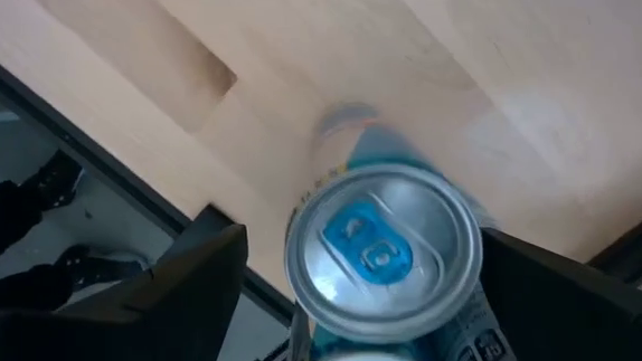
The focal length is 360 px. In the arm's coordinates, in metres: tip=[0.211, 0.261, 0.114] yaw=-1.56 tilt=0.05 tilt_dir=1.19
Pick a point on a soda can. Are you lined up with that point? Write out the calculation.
Soda can: at (383, 264)
Going straight down, the gripper lands at: (362, 236)
Offset right in the picture ≈ 0.004 m
Offset up in the picture ≈ 0.001 m
Picture right, in the arm's axes = (cos(yaw), sin(yaw)) = (cos(-1.56), sin(-1.56)) = (0.011, -1.000)
Picture up, in the arm's axes = (-sin(yaw), cos(yaw)) = (1.000, 0.011)
Move = offset right × picture right + offset up × picture up = 0.004 × (0.011, -1.000) + 0.001 × (1.000, 0.011) = (0.001, -0.004) m
Goal = tip + move = (0.211, 0.261) + (0.001, -0.004) = (0.212, 0.257) m
Length of the move = √(0.001² + (-0.004)²) = 0.004 m
Lined up (within 0.02 m)? 0.004 < 0.02, so yes
